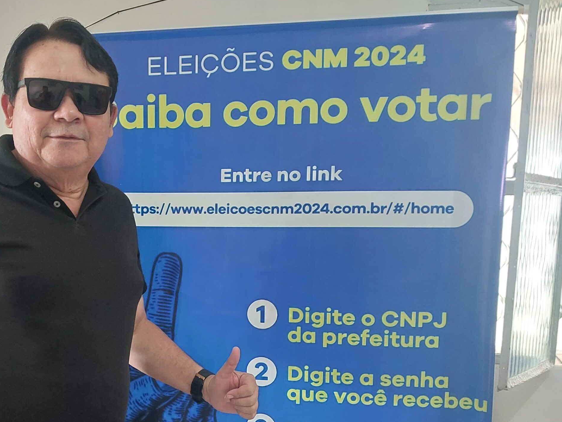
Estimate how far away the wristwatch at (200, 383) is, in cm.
121.0
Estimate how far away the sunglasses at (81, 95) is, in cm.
112.8
